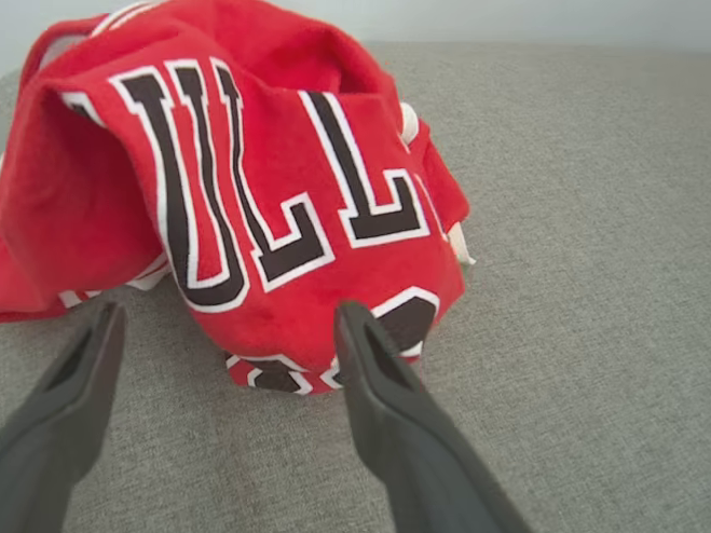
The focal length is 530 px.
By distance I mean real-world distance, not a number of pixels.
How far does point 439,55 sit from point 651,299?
0.189 metres

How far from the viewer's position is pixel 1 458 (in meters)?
0.062

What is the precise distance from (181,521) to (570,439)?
12.5cm

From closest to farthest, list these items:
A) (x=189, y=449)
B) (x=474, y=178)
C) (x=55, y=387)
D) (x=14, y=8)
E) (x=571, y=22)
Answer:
1. (x=55, y=387)
2. (x=189, y=449)
3. (x=474, y=178)
4. (x=14, y=8)
5. (x=571, y=22)

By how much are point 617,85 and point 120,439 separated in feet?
1.157

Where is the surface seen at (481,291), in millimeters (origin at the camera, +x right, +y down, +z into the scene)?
(47, 10, 212)

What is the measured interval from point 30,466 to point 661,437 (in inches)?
7.54

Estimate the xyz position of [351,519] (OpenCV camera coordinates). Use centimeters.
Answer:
(-0.1, 7.3, 14.9)

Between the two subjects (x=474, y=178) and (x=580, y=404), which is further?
(x=474, y=178)

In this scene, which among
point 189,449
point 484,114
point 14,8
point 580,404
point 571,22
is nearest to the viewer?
point 189,449

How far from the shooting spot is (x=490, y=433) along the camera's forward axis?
174 millimetres

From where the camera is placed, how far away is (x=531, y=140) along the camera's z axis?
0.289m

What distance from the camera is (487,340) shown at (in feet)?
0.649

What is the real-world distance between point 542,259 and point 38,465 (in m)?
0.207

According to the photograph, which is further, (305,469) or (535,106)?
(535,106)

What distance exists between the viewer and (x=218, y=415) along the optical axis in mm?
162

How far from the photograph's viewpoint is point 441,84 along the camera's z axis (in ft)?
1.016

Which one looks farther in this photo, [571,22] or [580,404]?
[571,22]

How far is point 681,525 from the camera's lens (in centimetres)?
16.8

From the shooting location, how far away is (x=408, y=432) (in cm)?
8.0

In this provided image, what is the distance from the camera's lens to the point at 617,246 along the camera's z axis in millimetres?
248

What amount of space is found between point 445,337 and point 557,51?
27.0cm

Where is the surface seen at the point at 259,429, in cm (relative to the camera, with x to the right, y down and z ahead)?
(-3.0, 5.2, 16.0)
